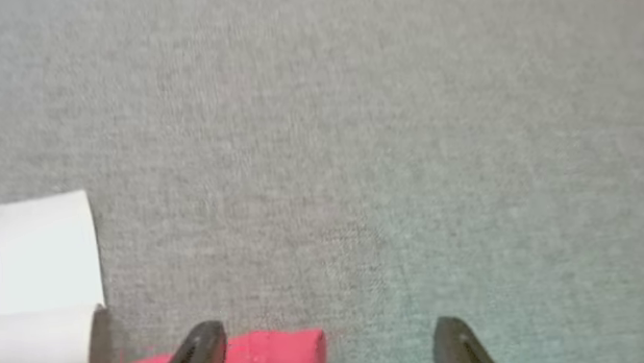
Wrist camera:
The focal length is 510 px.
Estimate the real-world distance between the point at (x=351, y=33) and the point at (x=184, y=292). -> approximately 11.4 centimetres
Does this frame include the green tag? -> no
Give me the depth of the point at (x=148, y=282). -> approximately 13.0 centimetres
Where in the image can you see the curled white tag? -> (x=39, y=293)
